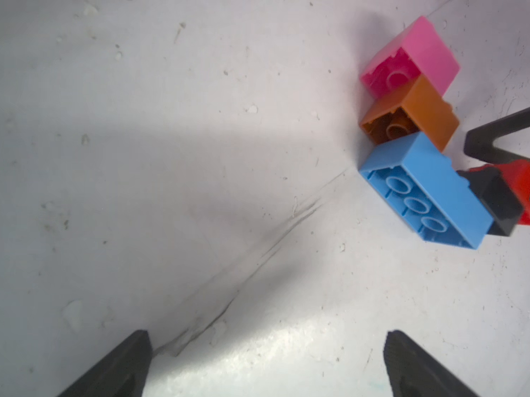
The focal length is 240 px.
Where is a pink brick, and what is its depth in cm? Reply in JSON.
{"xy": [417, 54], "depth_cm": 11.1}
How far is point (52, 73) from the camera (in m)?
0.085
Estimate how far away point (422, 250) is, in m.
0.160
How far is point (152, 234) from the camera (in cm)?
9.8
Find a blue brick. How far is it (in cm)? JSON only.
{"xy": [409, 173], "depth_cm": 11.0}
